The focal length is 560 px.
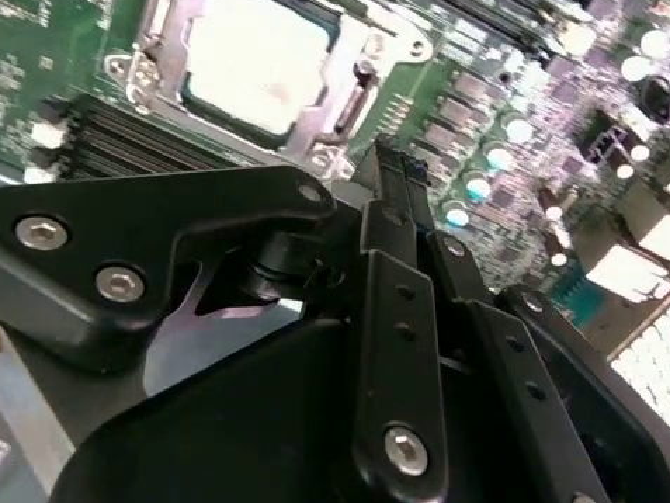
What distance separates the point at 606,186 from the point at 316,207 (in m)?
0.14

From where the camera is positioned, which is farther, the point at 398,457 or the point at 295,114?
the point at 295,114

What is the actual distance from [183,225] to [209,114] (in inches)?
5.00

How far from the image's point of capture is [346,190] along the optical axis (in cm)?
13.2

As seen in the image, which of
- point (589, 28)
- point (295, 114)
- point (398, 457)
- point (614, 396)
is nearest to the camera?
point (398, 457)

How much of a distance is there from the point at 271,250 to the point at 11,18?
0.527 feet

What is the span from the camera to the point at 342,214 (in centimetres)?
12.0

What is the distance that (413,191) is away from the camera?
0.470 feet

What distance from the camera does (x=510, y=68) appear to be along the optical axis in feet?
0.61

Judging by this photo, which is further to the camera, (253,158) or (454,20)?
(253,158)

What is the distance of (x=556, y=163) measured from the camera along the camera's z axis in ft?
0.67

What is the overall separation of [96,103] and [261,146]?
6.5cm

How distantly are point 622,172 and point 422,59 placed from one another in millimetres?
81

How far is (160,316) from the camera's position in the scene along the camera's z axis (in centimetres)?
7.2

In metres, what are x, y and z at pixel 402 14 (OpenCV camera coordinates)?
(0.022, -0.078, 0.179)

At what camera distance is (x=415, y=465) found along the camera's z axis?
63 mm

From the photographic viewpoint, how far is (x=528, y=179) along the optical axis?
0.688ft

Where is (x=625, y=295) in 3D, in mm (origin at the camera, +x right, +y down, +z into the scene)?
(104, 16, 199)

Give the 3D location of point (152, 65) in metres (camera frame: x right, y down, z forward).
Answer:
(-0.065, -0.066, 0.194)

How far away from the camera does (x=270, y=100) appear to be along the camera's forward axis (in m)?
0.19

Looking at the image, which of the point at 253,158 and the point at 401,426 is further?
the point at 253,158

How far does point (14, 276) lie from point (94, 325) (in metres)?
0.01

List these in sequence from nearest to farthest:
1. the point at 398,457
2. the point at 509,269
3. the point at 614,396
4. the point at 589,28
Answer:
1. the point at 398,457
2. the point at 614,396
3. the point at 589,28
4. the point at 509,269
